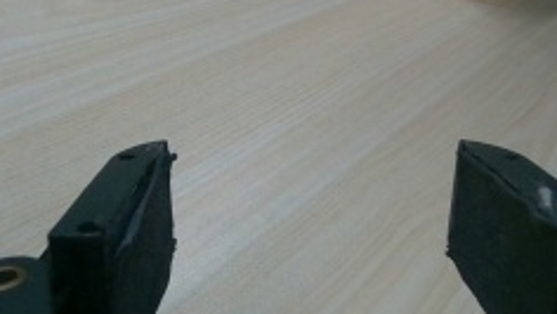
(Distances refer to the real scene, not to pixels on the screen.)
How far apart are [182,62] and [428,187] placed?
12.0cm

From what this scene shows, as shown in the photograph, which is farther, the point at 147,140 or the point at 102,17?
the point at 102,17

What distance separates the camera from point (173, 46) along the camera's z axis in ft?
0.755

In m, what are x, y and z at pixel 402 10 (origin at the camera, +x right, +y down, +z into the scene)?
(0.077, -0.091, 0.317)

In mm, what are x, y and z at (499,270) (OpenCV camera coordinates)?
(36, 19, 86)

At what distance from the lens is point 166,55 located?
22.5cm

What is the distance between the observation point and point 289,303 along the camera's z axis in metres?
0.168

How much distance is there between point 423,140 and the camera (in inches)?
9.57

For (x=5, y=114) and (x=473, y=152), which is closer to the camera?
(x=473, y=152)

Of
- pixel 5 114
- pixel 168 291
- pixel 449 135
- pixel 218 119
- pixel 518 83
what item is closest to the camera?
pixel 168 291

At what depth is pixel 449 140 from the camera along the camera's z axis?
0.818 ft

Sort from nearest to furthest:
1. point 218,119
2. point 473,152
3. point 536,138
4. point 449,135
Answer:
point 473,152 < point 218,119 < point 449,135 < point 536,138

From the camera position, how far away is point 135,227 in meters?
0.077

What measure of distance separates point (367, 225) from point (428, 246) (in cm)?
2.6

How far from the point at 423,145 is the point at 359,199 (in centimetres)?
5.4

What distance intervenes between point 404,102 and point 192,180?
124 mm

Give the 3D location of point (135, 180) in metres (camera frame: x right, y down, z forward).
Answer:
(-0.023, 0.004, 0.083)

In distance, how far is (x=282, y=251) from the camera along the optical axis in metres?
0.180

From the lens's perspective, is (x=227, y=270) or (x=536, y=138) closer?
(x=227, y=270)

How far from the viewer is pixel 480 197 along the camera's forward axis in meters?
0.091

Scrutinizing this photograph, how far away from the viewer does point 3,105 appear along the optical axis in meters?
0.181

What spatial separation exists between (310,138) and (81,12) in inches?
4.57

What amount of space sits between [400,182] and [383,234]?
30 mm
